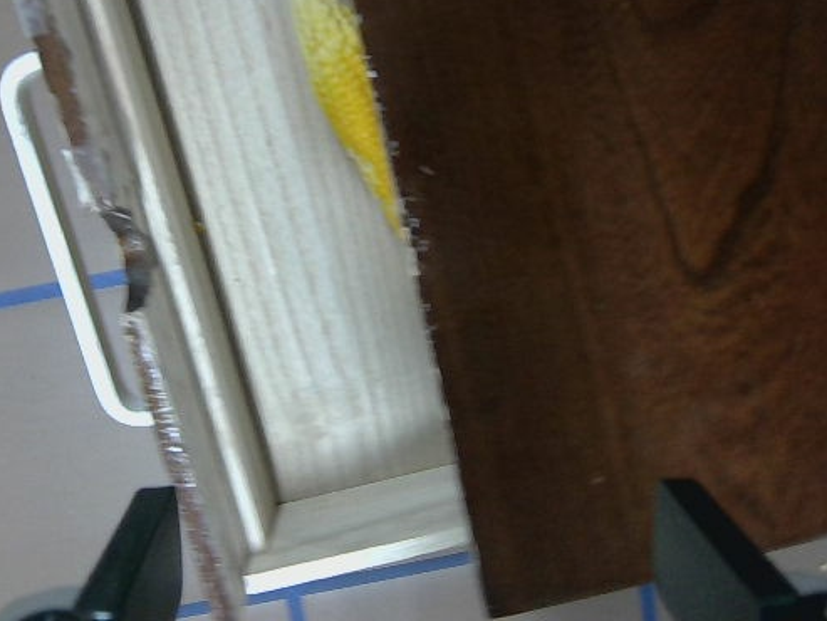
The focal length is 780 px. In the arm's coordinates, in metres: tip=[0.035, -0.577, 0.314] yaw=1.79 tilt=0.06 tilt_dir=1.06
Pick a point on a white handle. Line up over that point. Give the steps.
White handle: pixel (22, 71)
Where the gripper would land: (359, 276)
Offset right in the picture ≈ -0.136 m
Offset up in the picture ≈ 0.096 m
Picture right, in the arm's axes = (cos(yaw), sin(yaw)) = (cos(1.79), sin(1.79)) = (-0.217, 0.976)
Picture up, in the arm's axes = (-sin(yaw), cos(yaw)) = (-0.976, -0.217)
Move = offset right × picture right + offset up × picture up = -0.136 × (-0.217, 0.976) + 0.096 × (-0.976, -0.217) = (-0.064, -0.154) m
Target = tip + move = (0.035, -0.577) + (-0.064, -0.154) = (-0.029, -0.731) m
Length of the move = √((-0.064)² + (-0.154)²) = 0.167 m
Lined up before the move (within 0.02 m)? 0.167 ≥ 0.02, so no
